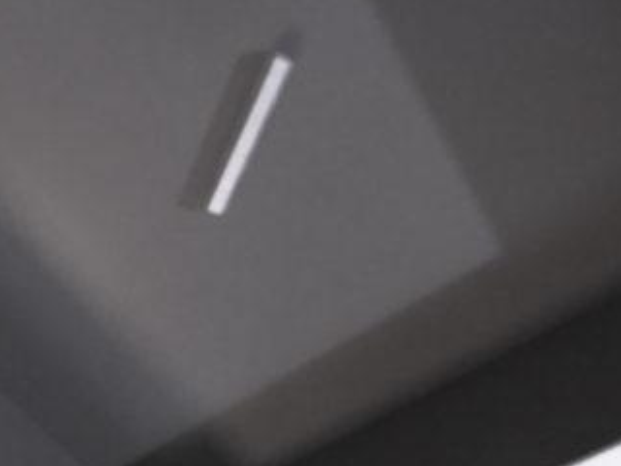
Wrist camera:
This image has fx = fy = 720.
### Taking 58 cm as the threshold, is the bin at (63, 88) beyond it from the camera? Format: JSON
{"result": false}

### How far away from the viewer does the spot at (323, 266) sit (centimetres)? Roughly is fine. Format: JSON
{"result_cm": 30}

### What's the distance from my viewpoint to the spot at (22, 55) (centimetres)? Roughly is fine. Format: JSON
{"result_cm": 25}

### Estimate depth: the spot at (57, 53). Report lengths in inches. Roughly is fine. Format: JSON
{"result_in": 10}

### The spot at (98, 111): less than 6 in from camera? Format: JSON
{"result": false}

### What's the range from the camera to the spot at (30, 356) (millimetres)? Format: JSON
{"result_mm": 300}

